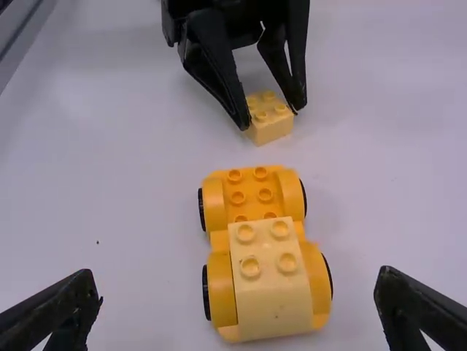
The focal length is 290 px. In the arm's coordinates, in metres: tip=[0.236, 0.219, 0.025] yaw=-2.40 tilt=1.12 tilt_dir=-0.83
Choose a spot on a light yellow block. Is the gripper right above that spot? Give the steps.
Light yellow block: at (273, 285)
Going straight down, the gripper lands at: (237, 307)
Error right in the image ~ 0.016 m
Error up in the image ~ 0.008 m
Image right, in the arm's axes = (cos(yaw), sin(yaw)) = (cos(-2.40), sin(-2.40)) = (-0.737, -0.675)
Image up, in the arm's axes = (-sin(yaw), cos(yaw)) = (0.675, -0.737)
Move = error right * image right + error up * image up = 0.016 * (-0.737, -0.675) + 0.008 * (0.675, -0.737) = (-0.006, -0.017) m
New position = tip + move = (0.236, 0.219) + (-0.006, -0.017) = (0.230, 0.202) m
Distance to move = sqrt((-0.006)**2 + (-0.017)**2) = 0.018 m
Lined up (within 0.02 m)? 0.018 < 0.02, so yes
